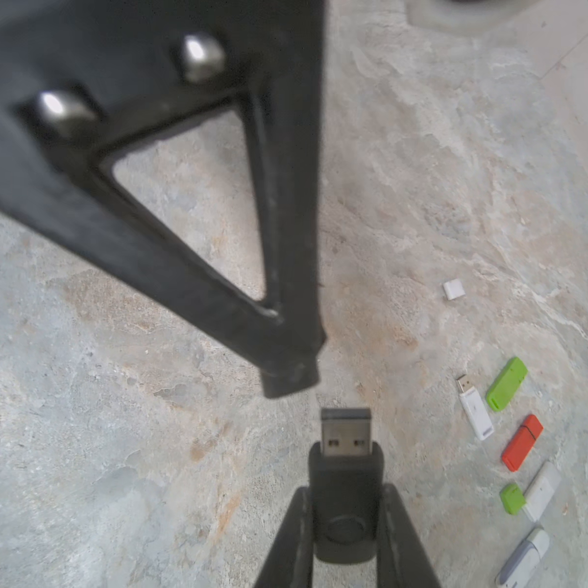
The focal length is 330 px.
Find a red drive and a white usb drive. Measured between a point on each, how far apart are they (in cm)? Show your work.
Red drive: at (519, 448), depth ≈ 31.2 cm
White usb drive: at (473, 403), depth ≈ 30.2 cm
Difference across the image ≈ 6.4 cm
Depth difference = 31.2 − 30.2 = 1.0 cm
Distance = √(difference across the image² + depth difference²) = √(6.4² + 1.0²) = 6.5 cm
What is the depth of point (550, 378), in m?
0.358
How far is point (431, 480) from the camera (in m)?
0.277
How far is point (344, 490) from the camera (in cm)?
8.5
